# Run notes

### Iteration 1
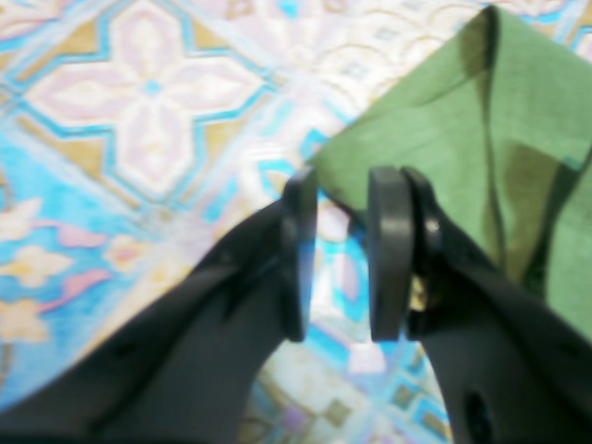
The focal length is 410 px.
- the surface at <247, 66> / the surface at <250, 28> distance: 0.8 in.

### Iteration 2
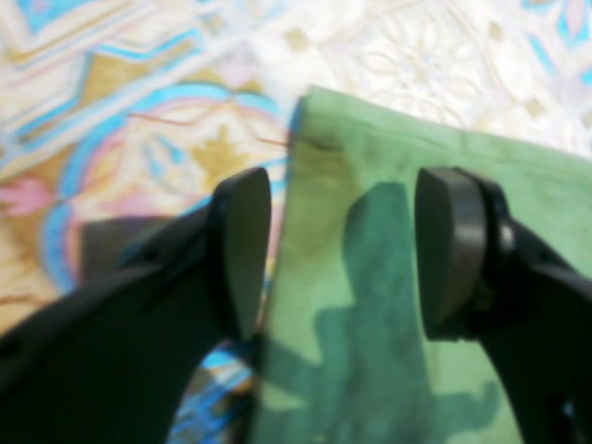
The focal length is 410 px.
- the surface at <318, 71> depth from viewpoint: 5.4 in.
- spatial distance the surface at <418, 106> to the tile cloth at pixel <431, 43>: 1.0 in.
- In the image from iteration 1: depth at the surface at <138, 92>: 6.7 in.
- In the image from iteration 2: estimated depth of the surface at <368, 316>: 5.3 in.

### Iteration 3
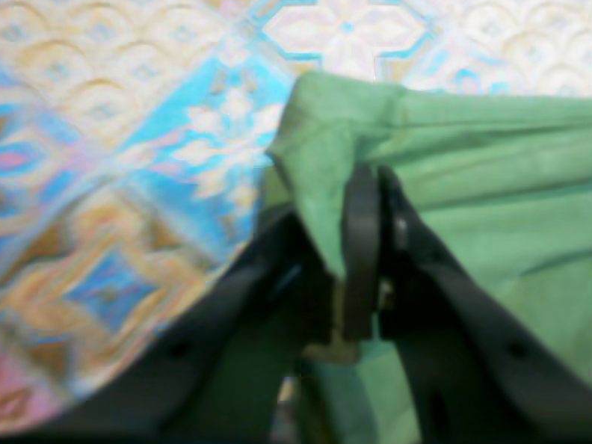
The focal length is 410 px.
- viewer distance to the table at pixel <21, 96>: 8.1 in.
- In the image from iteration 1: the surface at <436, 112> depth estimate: 6.5 in.

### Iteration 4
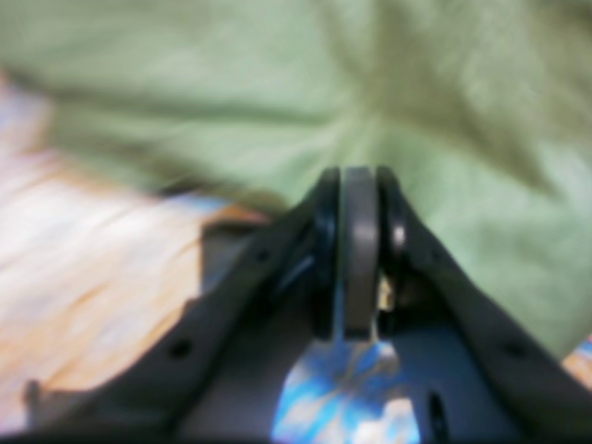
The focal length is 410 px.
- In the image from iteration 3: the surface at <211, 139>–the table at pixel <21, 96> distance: 3.5 in.
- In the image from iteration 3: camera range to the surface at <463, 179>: 6.7 in.
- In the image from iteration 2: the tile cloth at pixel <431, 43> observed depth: 5.6 in.
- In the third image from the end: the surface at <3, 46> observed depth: 5.3 in.
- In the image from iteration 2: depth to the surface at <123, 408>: 2.9 in.
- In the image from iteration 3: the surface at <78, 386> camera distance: 7.3 in.
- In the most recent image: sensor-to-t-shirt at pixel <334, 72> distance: 6.4 in.
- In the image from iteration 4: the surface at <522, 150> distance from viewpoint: 6.7 in.
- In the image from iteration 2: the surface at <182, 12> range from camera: 5.4 in.
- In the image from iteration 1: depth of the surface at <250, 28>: 7.2 in.
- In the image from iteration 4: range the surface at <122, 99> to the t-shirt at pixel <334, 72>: 3.1 in.
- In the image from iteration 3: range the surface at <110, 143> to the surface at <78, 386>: 4.2 in.
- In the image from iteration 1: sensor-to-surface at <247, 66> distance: 6.9 in.
